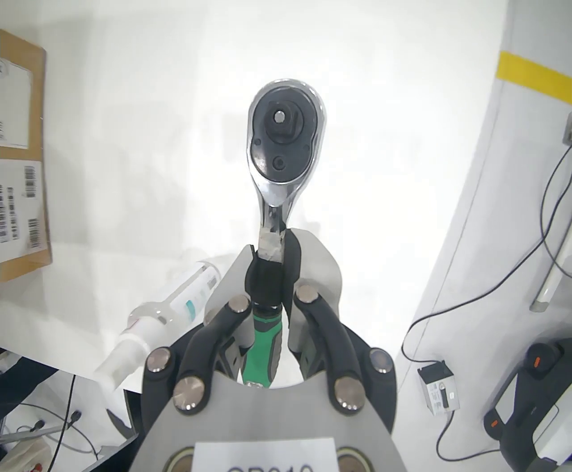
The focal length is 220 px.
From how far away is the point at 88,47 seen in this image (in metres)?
0.181

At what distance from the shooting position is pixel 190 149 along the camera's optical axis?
204 millimetres

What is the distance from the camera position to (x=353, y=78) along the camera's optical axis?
180 mm

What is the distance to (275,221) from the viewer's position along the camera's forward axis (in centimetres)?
11.4

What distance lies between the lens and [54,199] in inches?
8.86

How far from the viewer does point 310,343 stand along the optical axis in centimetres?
8.2

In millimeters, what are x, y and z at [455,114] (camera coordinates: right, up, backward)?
(155, 108, -182)

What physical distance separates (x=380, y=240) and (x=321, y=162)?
96mm

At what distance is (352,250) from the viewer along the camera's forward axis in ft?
0.718

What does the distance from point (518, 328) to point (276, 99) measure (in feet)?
3.822

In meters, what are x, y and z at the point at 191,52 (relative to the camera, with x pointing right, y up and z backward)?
(-0.081, 0.162, -0.181)

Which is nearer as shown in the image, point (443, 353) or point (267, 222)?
point (267, 222)

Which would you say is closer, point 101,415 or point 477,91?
point 477,91

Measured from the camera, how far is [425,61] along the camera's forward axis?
0.173 metres

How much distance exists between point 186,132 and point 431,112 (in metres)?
0.225

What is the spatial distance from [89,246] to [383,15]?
37.2 cm

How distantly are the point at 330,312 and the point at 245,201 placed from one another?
156 mm

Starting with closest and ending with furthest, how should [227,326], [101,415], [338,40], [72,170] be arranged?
[227,326] → [338,40] → [72,170] → [101,415]

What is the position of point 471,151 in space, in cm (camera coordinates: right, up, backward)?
(17.4, 7.7, -18.8)

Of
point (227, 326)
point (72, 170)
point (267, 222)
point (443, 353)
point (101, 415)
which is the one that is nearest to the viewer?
point (227, 326)

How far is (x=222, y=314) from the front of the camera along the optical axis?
81 mm

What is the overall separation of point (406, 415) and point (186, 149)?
3.892 feet

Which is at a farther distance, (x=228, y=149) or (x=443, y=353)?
(x=443, y=353)
